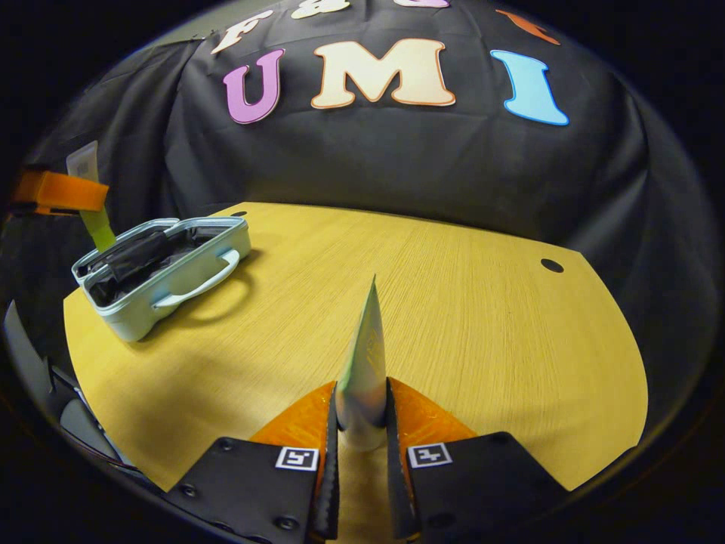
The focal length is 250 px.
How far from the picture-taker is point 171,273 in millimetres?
255

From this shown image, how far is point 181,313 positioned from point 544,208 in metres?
0.823

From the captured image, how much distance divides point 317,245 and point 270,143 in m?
0.452

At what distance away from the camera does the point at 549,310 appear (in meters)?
0.300

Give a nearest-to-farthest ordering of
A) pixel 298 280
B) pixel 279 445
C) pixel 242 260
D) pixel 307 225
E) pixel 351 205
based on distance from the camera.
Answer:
1. pixel 279 445
2. pixel 298 280
3. pixel 242 260
4. pixel 307 225
5. pixel 351 205

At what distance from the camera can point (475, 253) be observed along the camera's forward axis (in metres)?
0.462

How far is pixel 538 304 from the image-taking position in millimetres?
317

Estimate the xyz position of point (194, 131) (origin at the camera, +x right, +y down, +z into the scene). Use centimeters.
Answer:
(-68.6, -66.5, 64.1)

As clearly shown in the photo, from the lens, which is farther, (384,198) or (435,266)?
(384,198)

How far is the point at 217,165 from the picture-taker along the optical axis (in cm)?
71.4

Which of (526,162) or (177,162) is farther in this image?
(177,162)

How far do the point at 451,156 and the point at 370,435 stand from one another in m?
0.624

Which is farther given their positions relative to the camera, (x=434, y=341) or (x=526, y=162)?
(x=526, y=162)

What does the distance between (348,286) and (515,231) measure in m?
0.489

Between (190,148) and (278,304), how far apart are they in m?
0.958

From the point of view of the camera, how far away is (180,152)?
2.341 feet

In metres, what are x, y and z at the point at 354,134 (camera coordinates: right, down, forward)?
(-0.020, -0.415, 0.550)

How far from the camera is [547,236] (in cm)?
51.5

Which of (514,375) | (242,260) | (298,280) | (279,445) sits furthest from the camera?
(242,260)

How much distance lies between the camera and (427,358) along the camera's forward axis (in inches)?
9.72

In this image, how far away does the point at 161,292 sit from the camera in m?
0.243

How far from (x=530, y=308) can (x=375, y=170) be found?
1.697 ft

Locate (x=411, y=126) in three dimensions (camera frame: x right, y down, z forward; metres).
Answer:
(0.124, -0.413, 0.494)
